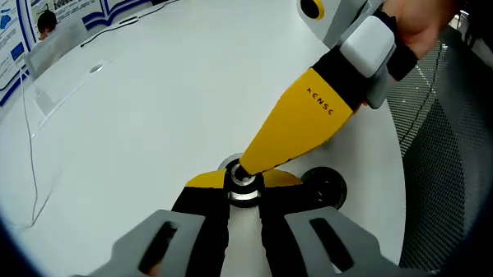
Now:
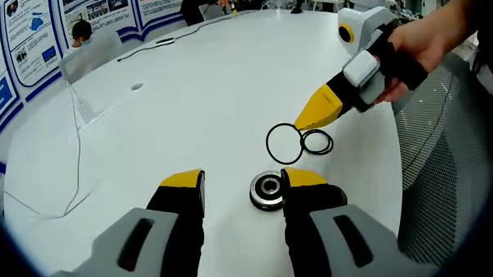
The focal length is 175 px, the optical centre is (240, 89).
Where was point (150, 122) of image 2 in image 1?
[105, 106]
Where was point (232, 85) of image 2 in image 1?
[194, 56]
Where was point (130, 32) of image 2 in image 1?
[96, 18]
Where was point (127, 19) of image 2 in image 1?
[93, 4]
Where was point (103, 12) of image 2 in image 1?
[69, 0]
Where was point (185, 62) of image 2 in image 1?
[146, 39]
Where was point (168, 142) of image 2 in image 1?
[122, 126]
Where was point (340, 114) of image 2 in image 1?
moved
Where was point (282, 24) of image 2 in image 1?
[251, 0]
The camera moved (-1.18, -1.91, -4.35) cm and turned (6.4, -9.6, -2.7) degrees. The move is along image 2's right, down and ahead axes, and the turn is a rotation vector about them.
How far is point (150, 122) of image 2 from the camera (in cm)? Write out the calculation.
In image 1: (105, 106)
Lens distortion: too large to triangulate
Depth by eye ~ 29.7 cm
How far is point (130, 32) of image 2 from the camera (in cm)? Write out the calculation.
In image 1: (96, 18)
Lens distortion: too large to triangulate
Depth by eye ~ 179.0 cm
